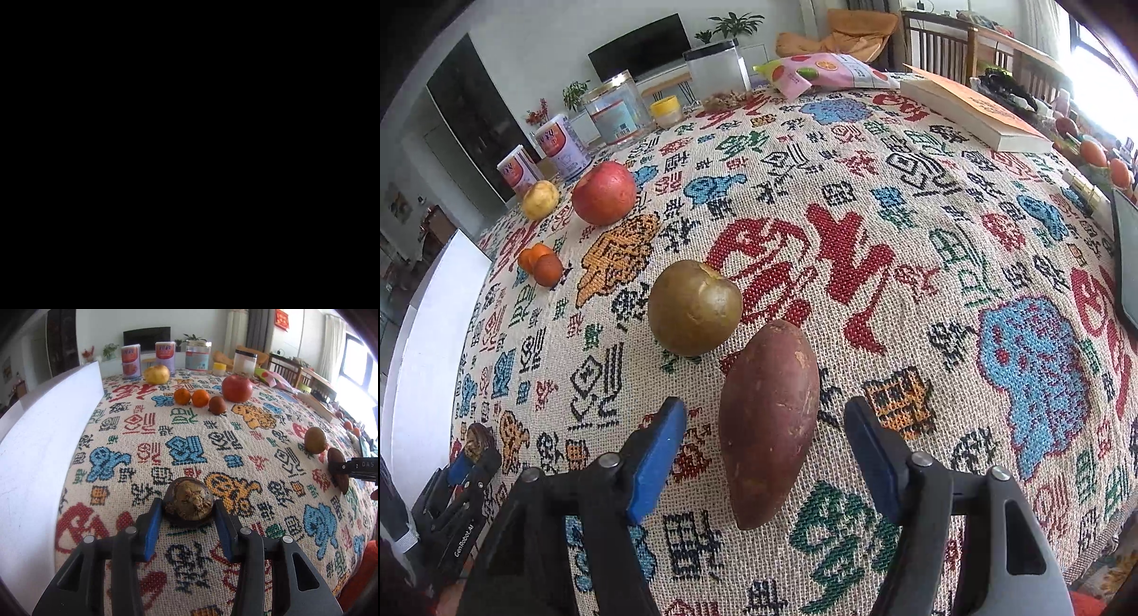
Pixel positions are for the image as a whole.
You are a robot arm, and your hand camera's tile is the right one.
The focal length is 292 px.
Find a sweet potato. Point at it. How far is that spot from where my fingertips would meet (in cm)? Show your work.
Where the fingertips would meet: pixel (765, 406), depth ≈ 12.9 cm
Sweet potato: pixel (769, 418), depth ≈ 10.0 cm
Forward = object depth − fingertip depth = 10.0 − 12.9 = -2.9 cm
Right of the fingertips ≈ 0.1 cm
Down from the fingertips ≈ -0.4 cm
Straight-line distance = √(forward² + right² + down²) = √((-2.9)² + 0.1² + (-0.4)²) = 2.9 cm
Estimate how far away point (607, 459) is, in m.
0.07
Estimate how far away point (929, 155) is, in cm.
20.2
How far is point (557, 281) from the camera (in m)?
0.22
